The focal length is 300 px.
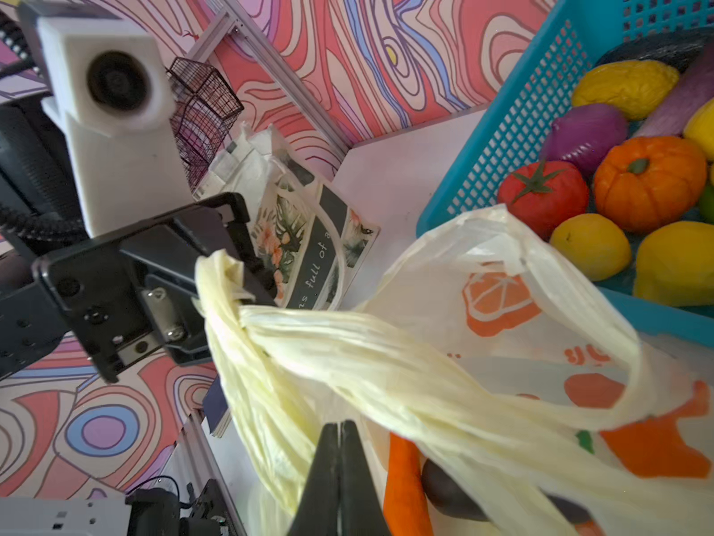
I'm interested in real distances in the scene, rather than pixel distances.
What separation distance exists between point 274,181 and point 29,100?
0.719 feet

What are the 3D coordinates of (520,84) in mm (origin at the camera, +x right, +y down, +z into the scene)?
(180, -191, 343)

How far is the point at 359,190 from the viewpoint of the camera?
2.167ft

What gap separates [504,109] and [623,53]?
0.139 m

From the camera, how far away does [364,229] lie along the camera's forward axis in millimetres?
534

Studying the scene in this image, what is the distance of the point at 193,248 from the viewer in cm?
13.0

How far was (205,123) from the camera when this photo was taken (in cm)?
61.5

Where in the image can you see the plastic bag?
(415, 370)

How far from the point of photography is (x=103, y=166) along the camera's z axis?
0.401ft

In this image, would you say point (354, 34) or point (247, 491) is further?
point (354, 34)

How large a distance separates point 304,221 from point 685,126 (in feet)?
1.304

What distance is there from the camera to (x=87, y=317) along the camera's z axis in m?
0.127

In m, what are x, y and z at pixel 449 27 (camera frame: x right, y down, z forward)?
(0.144, -0.356, 0.482)

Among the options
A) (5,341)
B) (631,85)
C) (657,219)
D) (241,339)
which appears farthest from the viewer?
(631,85)

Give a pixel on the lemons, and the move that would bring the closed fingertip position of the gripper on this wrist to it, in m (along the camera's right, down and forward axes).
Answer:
(693,265), offset (0.231, -0.052, 0.120)

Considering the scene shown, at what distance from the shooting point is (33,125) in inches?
5.82

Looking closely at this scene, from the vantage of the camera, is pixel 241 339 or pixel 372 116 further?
pixel 372 116

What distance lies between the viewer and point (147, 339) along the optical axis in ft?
0.489

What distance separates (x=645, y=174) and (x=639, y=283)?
8.2 cm
